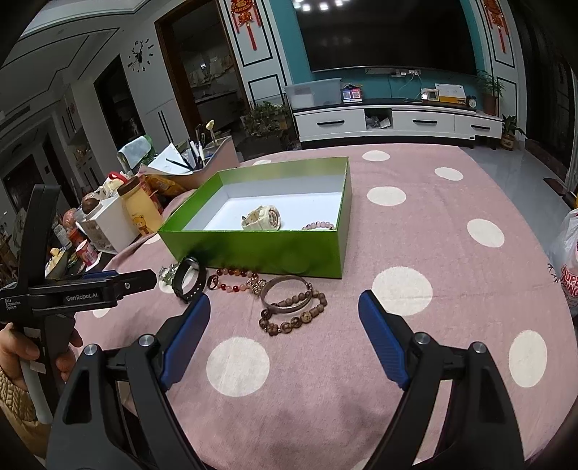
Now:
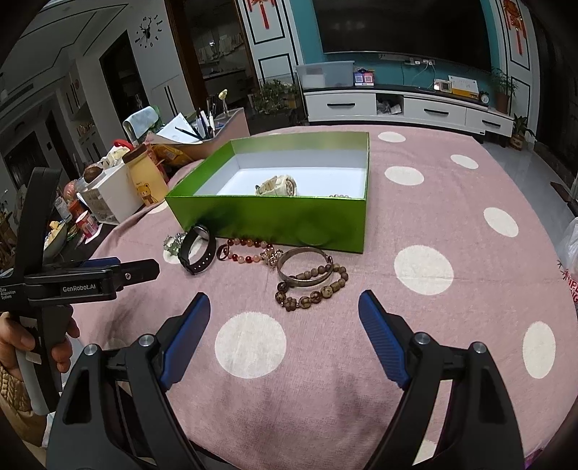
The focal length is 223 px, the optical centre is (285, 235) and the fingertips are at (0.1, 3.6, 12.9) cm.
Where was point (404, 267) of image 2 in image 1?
[382, 289]
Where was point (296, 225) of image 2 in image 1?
[279, 255]
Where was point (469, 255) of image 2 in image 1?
[450, 271]
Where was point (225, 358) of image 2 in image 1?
[215, 378]
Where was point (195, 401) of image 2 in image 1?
[187, 419]
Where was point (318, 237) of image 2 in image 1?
[299, 265]
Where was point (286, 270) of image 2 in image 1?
[270, 297]
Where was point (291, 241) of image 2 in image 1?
[275, 270]
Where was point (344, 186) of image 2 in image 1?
[326, 212]
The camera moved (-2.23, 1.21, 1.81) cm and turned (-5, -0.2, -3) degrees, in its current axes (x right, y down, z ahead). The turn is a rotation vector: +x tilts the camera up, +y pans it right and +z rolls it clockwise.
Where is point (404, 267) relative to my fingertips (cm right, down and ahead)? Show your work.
Match in image 1: (382, 289)
Lens distortion: too large to triangulate
Depth by eye ≈ 21.7 cm
Right of the camera ≈ 12.9 cm
Down from the camera ≈ 3.5 cm
Offset = (right, down, depth) − fingertips = (12.9, 3.5, 21.7) − (0.1, 3.6, 12.9) = (12.8, -0.1, 8.8) cm
Is that point where the fingertips would close? no
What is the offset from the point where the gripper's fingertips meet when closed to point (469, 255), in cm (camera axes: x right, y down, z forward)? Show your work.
Match in image 1: (450, 271)
Lens distortion: too large to triangulate
Depth by eye ≈ 20.2 cm
Right of the camera ≈ 22.5 cm
Down from the camera ≈ 2.4 cm
Offset = (right, down, depth) − fingertips = (22.5, 2.4, 20.2) − (0.1, 3.6, 12.9) = (22.4, -1.2, 7.3) cm
Is that point where the fingertips would close? no
